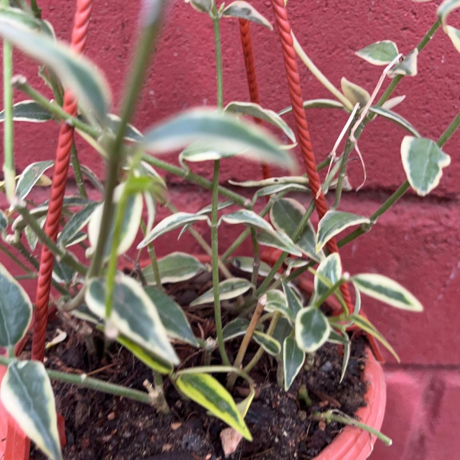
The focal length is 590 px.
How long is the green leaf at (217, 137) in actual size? 5.0 centimeters
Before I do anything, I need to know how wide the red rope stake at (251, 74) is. 0.5 centimeters
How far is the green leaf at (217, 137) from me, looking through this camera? 19.8 centimeters
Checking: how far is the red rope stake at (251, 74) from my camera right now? 37.7 centimeters
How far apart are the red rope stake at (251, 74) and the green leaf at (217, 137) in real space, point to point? 19.3 centimeters
